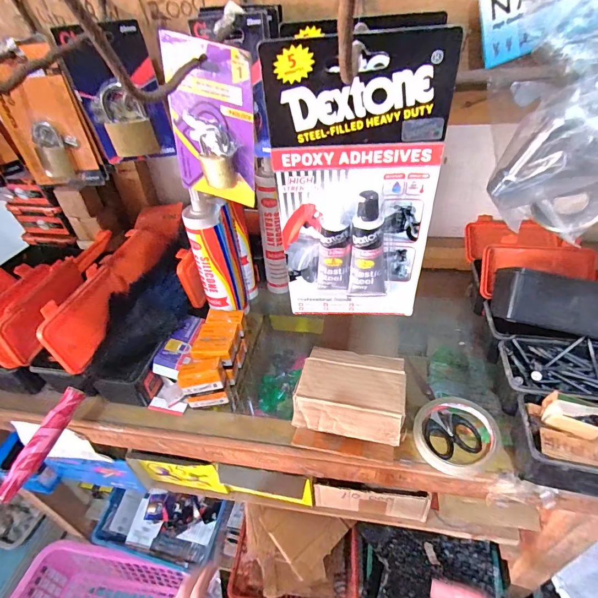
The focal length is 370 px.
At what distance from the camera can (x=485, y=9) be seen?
218 mm

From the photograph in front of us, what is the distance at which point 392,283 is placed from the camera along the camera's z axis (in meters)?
0.268

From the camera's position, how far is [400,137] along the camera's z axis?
197 mm

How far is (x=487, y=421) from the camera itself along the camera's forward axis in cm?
42.7

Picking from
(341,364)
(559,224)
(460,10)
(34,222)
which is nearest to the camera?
(460,10)

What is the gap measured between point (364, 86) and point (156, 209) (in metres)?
0.603

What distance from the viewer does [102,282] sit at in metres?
0.511

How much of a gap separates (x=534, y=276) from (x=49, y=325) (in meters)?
0.574

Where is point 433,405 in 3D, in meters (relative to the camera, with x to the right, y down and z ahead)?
(0.165, 0.131, 0.450)

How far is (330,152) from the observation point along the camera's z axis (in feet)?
0.679

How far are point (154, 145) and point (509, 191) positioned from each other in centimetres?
27.8

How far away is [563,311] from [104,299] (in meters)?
0.592

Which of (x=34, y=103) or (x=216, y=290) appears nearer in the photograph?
(x=34, y=103)

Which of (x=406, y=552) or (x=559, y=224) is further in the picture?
(x=406, y=552)

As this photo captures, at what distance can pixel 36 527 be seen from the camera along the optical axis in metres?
1.289

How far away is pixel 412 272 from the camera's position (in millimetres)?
261

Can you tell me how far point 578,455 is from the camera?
1.140ft

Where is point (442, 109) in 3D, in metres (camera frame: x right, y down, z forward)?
(0.073, -0.096, 0.186)

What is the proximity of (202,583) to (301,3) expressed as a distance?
23.68 inches

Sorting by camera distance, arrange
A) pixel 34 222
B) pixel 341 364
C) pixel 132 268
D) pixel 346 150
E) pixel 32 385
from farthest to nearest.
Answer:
pixel 34 222
pixel 132 268
pixel 32 385
pixel 341 364
pixel 346 150

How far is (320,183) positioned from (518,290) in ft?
1.119

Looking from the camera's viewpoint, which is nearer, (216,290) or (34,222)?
(216,290)

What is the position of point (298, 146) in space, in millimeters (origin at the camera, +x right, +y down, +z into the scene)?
(0, -86, 207)
